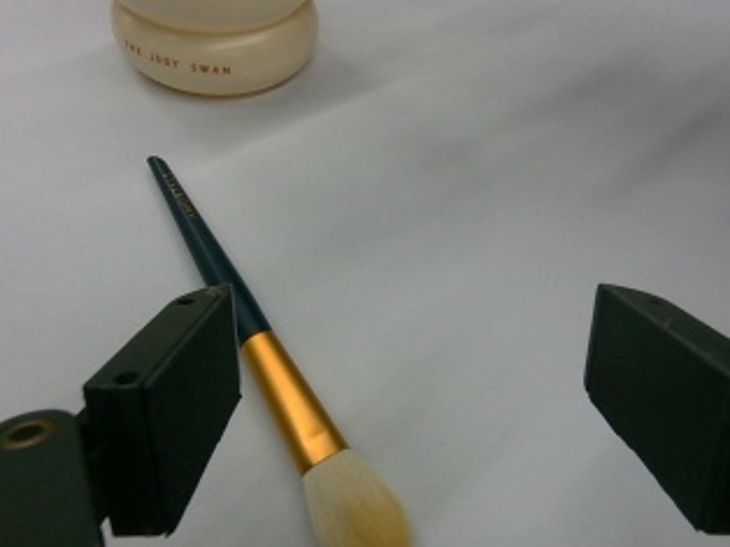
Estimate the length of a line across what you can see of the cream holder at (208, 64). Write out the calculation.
Actual size ≈ 9.1 cm
Edge pixels: (122, 47), (312, 47)
Size in pixels = 312 − 122 = 190 px
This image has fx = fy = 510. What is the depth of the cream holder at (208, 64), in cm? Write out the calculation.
Distance from the camera = focal length × actual size / size in pixels = 510 × 9.1 / 190 = 24.4 cm
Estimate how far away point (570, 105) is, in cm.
28.4
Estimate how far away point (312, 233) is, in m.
0.204
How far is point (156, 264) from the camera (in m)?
0.186
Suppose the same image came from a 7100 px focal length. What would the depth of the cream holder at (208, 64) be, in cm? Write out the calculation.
Distance from the camera = focal length × actual size / size in pixels = 7100 × 9.1 / 190 = 340.1 cm
